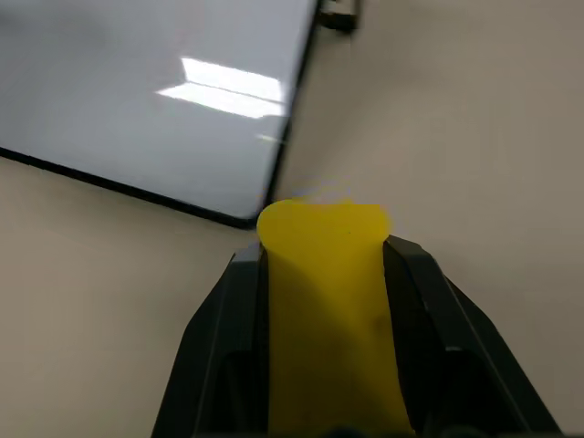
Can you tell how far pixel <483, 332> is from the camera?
approx. 6.3 cm
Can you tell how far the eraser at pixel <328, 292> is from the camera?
approx. 8.8 cm
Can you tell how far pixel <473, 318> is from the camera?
approx. 6.5 cm
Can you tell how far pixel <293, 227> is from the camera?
approx. 9.3 cm
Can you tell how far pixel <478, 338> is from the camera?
approx. 6.2 cm
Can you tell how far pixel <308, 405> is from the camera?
approx. 8.1 cm
